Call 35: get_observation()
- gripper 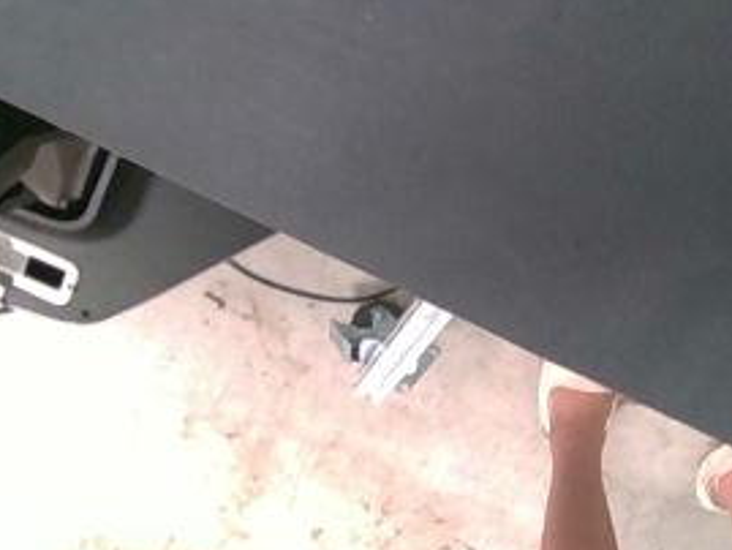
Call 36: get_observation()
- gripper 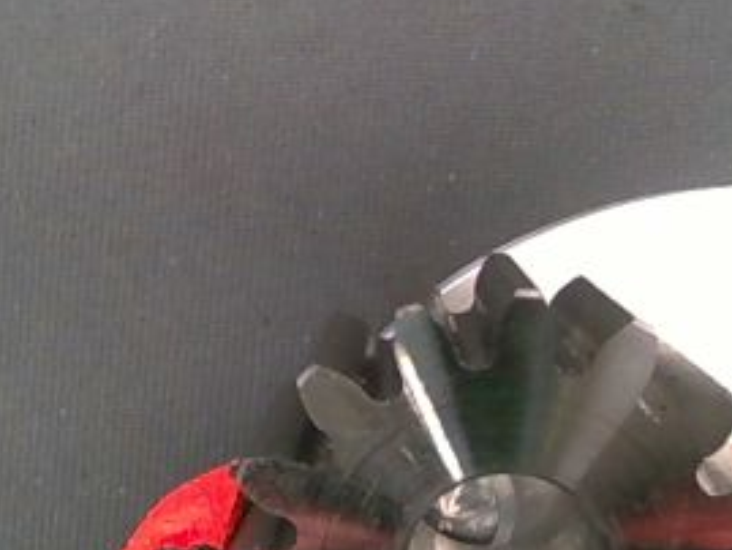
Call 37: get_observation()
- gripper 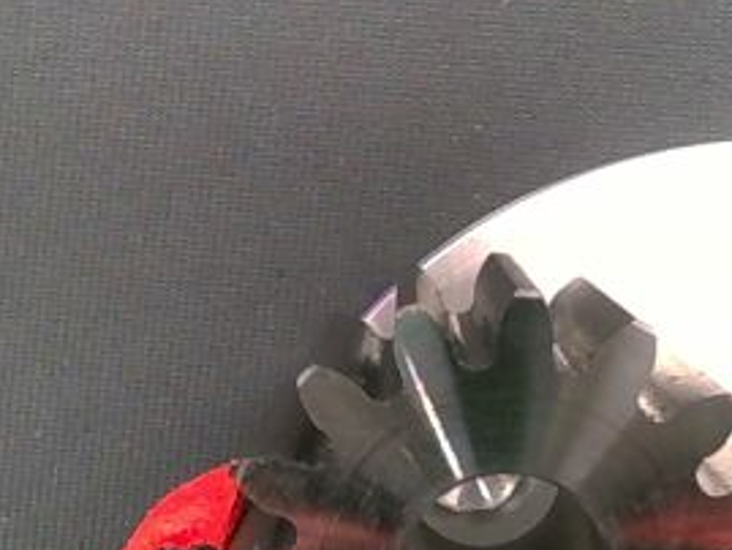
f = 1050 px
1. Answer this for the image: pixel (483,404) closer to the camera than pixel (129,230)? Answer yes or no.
Yes.
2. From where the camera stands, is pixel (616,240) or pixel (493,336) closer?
Pixel (493,336).
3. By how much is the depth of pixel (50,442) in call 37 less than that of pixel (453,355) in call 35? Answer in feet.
4.5 ft.
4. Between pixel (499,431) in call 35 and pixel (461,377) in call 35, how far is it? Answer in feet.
0.4 ft.
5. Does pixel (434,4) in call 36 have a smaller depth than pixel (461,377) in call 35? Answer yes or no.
Yes.
